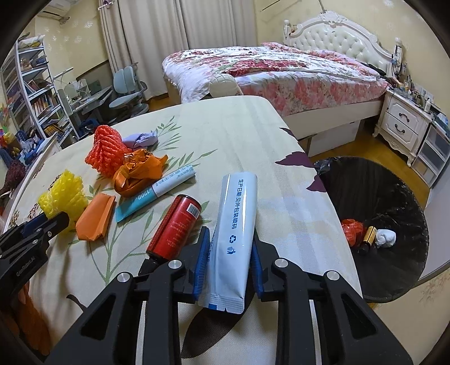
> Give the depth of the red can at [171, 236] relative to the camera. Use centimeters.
11.1
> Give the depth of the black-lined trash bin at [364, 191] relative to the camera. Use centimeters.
26.8
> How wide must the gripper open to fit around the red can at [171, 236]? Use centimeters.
2.2
